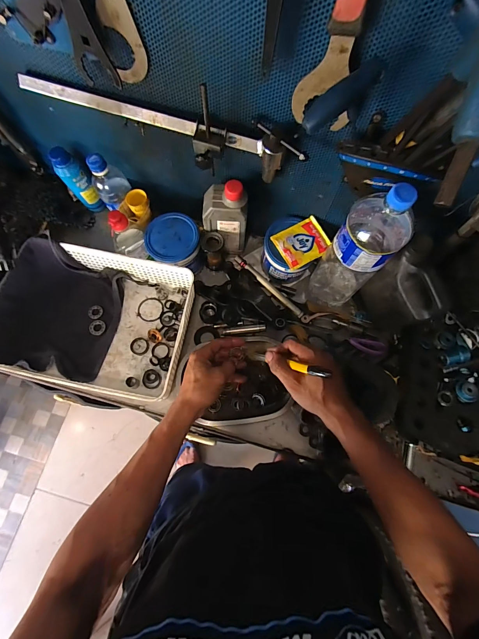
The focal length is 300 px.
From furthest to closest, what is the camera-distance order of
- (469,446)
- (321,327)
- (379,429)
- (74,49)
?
(321,327)
(379,429)
(469,446)
(74,49)

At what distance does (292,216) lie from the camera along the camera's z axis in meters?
0.581

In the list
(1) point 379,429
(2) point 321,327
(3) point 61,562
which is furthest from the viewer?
(2) point 321,327

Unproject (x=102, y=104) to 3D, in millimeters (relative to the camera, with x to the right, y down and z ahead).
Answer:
(-199, -312, 438)

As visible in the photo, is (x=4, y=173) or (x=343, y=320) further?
(x=4, y=173)

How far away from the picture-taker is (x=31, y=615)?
0.286 meters

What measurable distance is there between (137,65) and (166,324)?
402 millimetres

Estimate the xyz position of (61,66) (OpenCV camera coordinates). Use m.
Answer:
(-0.251, -0.357, 0.426)

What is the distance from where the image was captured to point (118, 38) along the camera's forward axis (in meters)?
0.372

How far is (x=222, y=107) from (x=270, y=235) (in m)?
0.219

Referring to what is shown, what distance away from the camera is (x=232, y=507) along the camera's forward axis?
1.332ft

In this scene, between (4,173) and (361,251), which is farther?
(4,173)

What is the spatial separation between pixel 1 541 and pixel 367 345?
5.141 ft

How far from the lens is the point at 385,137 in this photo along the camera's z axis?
0.364 m

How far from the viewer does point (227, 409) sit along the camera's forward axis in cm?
56.0

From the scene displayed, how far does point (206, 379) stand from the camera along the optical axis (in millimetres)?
463

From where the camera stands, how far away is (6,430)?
132.7 centimetres

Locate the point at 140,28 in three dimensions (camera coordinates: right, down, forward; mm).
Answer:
(-117, -344, 356)

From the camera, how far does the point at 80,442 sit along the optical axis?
1.310 metres

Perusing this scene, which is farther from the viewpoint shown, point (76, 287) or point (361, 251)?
point (76, 287)

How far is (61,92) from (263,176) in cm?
31.8

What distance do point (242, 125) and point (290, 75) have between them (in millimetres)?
88

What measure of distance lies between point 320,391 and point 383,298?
237 mm
